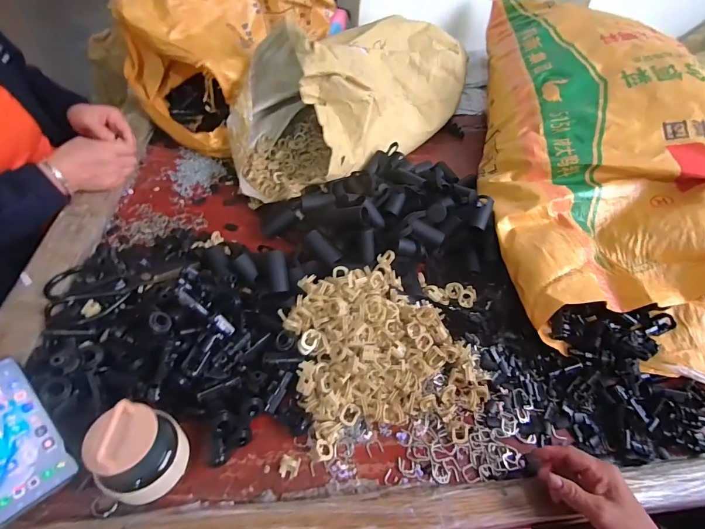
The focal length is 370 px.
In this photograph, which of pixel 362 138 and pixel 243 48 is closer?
pixel 362 138

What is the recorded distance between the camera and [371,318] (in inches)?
19.04

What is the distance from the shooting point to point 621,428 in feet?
1.530

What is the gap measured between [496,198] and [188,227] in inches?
21.64

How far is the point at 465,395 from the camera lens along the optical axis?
495mm

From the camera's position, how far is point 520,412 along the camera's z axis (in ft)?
1.609

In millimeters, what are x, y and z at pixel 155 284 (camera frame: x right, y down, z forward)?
(-280, 28, 526)

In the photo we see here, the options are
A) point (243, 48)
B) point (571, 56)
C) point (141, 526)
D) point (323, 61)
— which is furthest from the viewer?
point (243, 48)

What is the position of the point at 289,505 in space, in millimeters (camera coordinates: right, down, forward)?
(-67, 259, 398)

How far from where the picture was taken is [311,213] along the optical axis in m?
0.651

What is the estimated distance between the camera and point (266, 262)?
53.0 cm

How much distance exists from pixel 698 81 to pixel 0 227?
1.168m

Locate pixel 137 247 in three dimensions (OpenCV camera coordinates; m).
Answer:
(-0.355, -0.028, 0.609)

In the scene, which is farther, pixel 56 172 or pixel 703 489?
pixel 56 172

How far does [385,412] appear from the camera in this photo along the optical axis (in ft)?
1.539

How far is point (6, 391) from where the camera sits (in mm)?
412

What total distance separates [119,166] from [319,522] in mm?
627

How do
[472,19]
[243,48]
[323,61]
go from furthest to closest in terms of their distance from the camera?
1. [472,19]
2. [243,48]
3. [323,61]

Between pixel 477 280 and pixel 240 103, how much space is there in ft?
1.799

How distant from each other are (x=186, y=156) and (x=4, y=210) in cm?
32.3

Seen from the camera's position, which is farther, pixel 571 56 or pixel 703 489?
pixel 571 56

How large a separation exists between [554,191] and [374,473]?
52.7 centimetres

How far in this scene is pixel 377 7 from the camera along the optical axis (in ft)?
3.332
